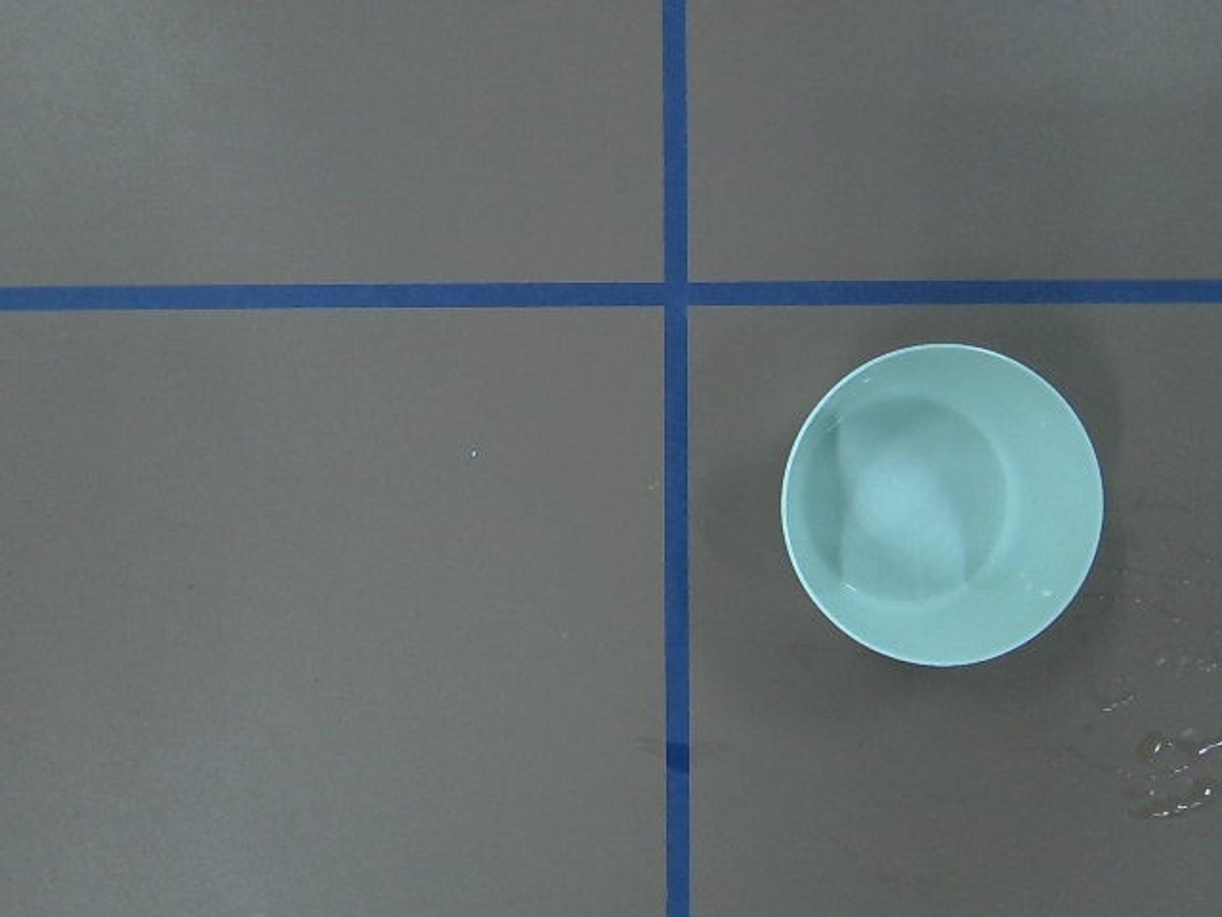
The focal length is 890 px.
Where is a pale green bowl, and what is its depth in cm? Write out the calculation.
Position in the image: (940, 501)
Endpoints: (942, 344), (942, 665)
Size in the image = 665 − 344 = 321 px
True size ≈ 12.7 cm
Depth = focal length × true size ÷ size in the image = 890 × 12.7 ÷ 321 = 35.2 cm
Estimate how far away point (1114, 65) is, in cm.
37.8
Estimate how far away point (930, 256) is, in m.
0.379
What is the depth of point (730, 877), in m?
0.381
